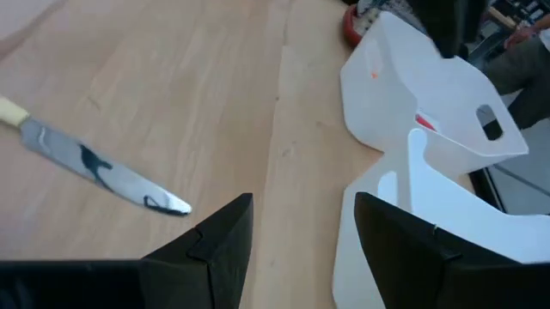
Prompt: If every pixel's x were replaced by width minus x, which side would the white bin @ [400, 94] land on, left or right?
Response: Left.

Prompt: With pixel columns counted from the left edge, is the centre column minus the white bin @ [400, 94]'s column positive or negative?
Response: Negative.

